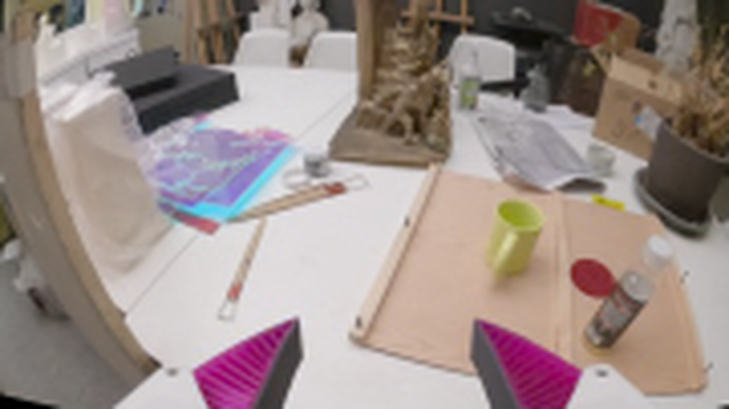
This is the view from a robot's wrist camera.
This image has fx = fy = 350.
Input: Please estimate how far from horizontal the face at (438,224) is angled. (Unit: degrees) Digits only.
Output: 0
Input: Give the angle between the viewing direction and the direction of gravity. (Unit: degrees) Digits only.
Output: 53
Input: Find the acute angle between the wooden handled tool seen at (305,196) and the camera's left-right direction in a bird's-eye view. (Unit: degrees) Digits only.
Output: 28
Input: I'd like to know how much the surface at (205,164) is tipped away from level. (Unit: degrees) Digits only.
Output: 1
